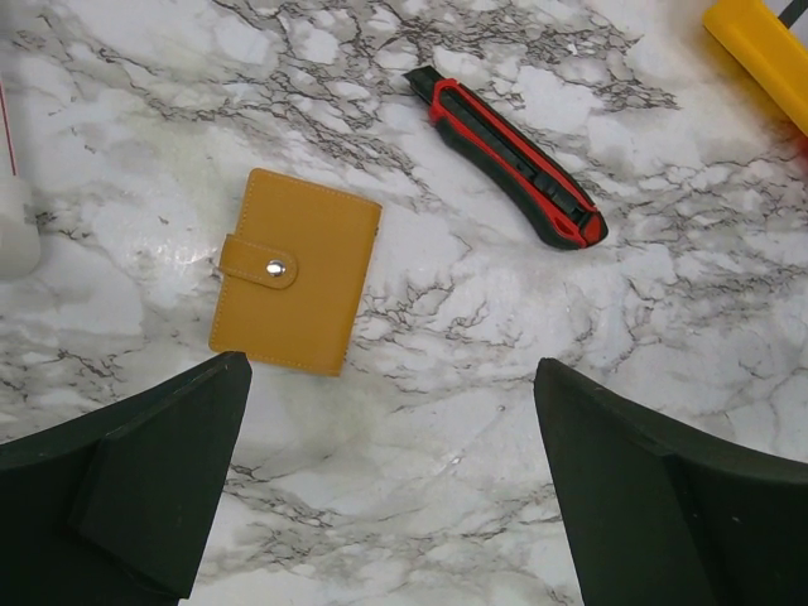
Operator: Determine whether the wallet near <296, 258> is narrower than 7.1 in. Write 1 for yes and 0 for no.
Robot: 1
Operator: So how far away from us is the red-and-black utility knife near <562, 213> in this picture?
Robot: Depth: 12 in.
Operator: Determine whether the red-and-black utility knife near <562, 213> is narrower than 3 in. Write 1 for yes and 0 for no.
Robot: 1
